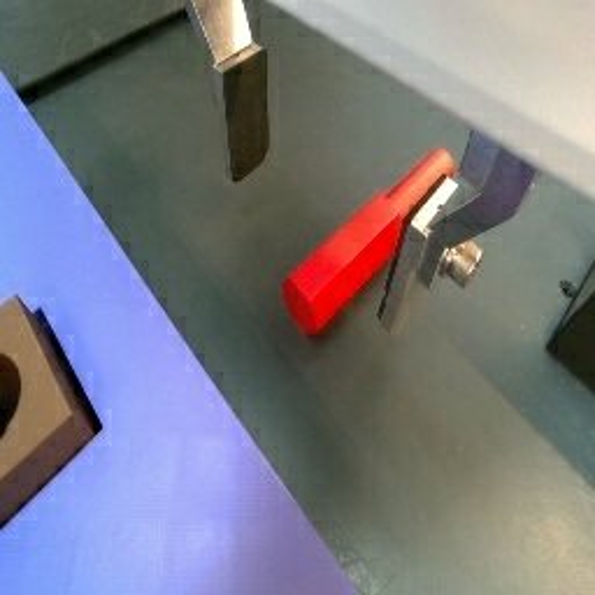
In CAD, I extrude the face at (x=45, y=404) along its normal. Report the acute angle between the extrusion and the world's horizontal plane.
Approx. 88 deg.
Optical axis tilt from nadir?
Approx. 34 deg.
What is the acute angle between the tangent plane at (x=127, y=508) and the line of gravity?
Approx. 90 deg.
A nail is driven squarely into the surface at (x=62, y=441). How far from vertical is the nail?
Approx. 86 deg.
